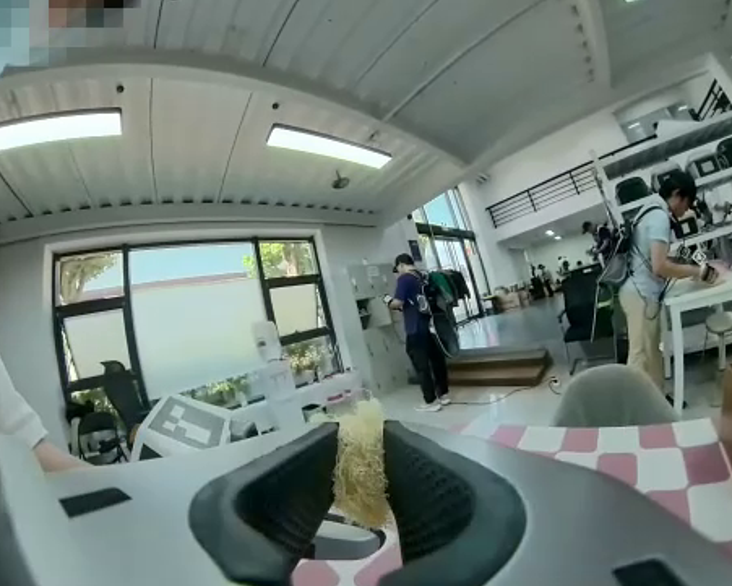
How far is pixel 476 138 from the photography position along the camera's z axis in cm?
267.1

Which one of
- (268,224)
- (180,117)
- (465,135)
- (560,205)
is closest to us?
(180,117)

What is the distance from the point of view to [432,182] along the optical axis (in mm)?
3316

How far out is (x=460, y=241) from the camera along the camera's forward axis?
5.00 meters

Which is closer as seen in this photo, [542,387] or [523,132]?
[542,387]

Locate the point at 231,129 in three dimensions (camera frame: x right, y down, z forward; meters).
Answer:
(-1.148, -1.420, 1.738)

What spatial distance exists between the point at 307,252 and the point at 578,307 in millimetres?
3683

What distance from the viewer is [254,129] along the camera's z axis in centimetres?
182.7

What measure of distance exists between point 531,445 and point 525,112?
11.129ft

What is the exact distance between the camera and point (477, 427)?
0.49 m

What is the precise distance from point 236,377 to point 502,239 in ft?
17.03

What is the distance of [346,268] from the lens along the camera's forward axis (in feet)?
10.68

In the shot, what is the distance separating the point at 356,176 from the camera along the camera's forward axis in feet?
10.07

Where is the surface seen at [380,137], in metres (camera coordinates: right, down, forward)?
(0.159, -1.676, 2.398)

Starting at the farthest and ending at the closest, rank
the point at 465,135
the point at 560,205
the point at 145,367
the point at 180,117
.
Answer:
the point at 560,205 → the point at 465,135 → the point at 145,367 → the point at 180,117

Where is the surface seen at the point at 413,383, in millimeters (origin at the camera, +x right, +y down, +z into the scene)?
(673, 1294, 3333)

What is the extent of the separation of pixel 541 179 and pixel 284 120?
14.985 ft

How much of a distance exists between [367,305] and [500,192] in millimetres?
3674

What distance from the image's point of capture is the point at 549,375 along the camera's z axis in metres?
2.15

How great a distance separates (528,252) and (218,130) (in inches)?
219.33

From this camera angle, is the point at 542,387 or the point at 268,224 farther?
the point at 268,224

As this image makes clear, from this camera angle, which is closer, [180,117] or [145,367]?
[180,117]

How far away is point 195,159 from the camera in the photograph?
1908mm
